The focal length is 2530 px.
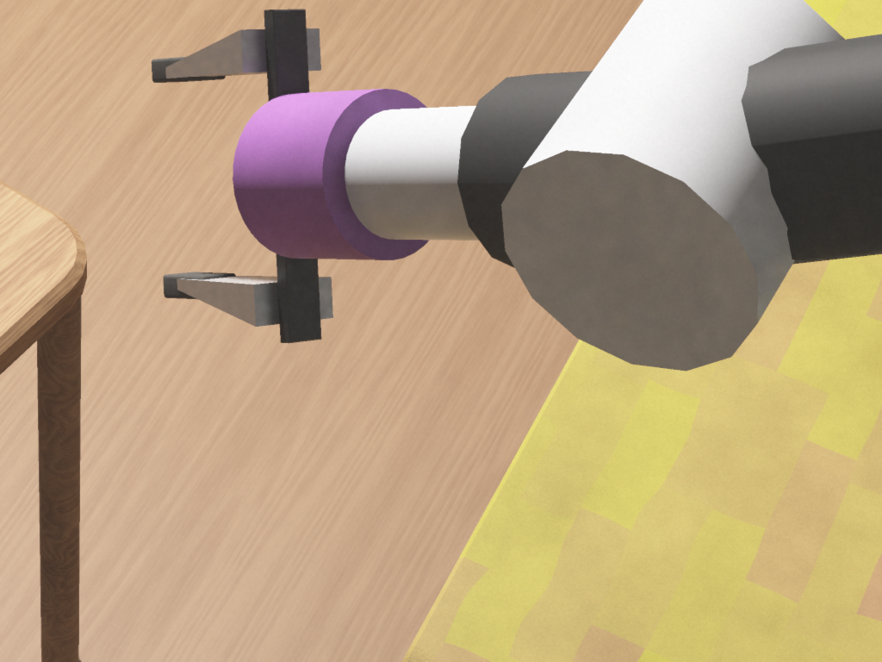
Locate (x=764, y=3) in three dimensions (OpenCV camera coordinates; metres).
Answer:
(0.098, -0.099, 0.768)

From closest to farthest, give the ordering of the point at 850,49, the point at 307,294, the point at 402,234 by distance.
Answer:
the point at 850,49 → the point at 402,234 → the point at 307,294

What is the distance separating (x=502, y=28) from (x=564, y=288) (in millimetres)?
1664

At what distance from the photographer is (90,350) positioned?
6.896 ft

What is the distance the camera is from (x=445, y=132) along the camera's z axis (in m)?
0.831

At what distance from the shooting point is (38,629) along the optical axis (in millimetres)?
1922

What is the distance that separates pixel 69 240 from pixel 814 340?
2.006ft

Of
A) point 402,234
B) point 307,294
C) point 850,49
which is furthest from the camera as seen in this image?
point 307,294

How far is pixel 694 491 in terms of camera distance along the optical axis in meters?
1.040

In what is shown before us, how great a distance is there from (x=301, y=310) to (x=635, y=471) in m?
0.190

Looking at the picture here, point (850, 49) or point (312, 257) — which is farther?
point (312, 257)

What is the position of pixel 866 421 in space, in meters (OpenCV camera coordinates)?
(0.180, 0.038, 1.075)

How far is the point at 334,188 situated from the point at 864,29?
45.3 cm

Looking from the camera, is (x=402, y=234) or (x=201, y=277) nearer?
(x=402, y=234)

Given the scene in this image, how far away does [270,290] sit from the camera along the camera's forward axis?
91.9 cm

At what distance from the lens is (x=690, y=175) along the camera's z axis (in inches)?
28.25

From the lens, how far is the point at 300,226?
88.0 cm

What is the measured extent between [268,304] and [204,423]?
1158 mm

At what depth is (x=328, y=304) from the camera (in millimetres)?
937

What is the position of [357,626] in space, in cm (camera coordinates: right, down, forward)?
(-6.5, 22.8, 195.7)

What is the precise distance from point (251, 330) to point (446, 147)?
1.319m

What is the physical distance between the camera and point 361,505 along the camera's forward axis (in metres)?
2.031

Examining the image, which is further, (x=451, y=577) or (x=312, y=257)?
(x=451, y=577)
